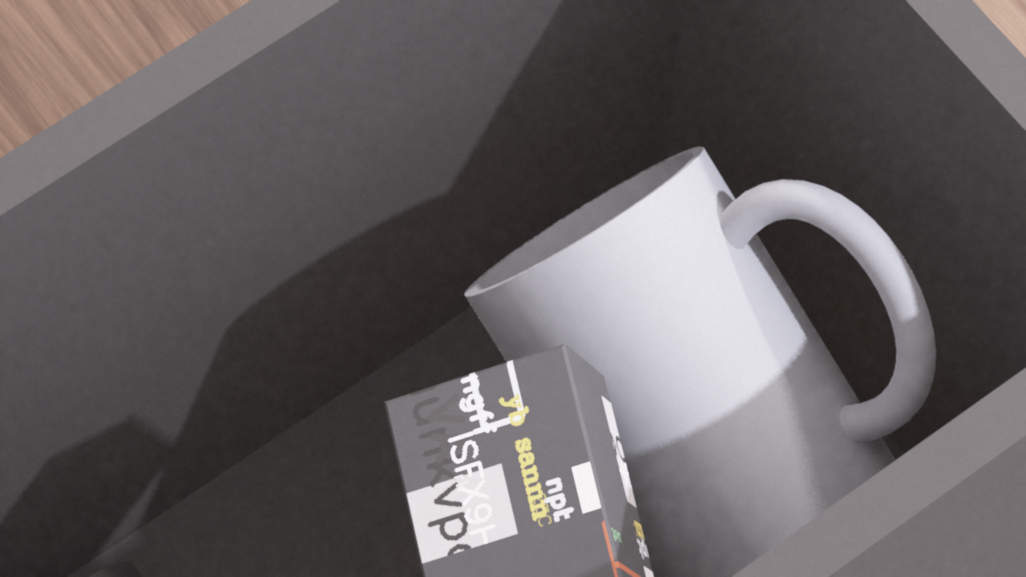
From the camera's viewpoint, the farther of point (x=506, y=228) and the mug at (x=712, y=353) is point (x=506, y=228).
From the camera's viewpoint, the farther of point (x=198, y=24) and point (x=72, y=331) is point (x=198, y=24).
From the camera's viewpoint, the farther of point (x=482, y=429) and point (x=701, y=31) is point (x=701, y=31).
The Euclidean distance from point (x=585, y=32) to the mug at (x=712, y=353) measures 122mm.
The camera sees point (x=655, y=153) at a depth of 1050mm.
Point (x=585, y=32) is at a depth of 951mm.
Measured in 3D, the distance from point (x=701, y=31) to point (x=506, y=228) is 90mm.
